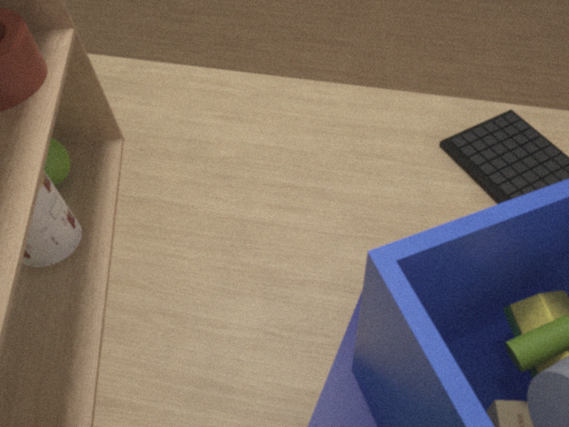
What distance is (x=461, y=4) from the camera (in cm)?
258.5

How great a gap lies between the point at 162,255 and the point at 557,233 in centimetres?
42.1

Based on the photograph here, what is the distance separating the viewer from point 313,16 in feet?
8.435

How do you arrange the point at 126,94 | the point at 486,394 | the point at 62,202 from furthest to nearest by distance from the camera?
the point at 126,94, the point at 62,202, the point at 486,394

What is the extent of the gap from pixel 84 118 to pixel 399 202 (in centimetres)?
42.7

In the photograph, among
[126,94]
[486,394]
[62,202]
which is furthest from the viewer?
[126,94]

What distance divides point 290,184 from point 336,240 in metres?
0.106

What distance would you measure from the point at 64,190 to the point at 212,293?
0.252m

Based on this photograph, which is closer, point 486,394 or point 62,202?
point 486,394

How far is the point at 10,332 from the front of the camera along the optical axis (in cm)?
54.2

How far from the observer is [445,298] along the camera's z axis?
402mm

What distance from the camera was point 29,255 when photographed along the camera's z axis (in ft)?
1.853

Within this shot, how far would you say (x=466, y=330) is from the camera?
1.615 ft

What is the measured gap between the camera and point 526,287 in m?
0.459

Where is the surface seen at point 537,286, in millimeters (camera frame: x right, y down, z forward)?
(244, 70, 462)

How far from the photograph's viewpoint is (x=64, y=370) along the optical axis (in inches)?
20.19

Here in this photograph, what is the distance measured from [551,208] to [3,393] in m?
0.521

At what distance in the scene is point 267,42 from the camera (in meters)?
2.450

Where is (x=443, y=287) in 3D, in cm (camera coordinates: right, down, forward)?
(12.5, 5.8, 38.1)

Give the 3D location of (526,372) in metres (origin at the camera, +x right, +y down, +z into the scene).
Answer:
(0.241, 0.159, 0.478)

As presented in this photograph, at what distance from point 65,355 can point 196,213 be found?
21.3 centimetres
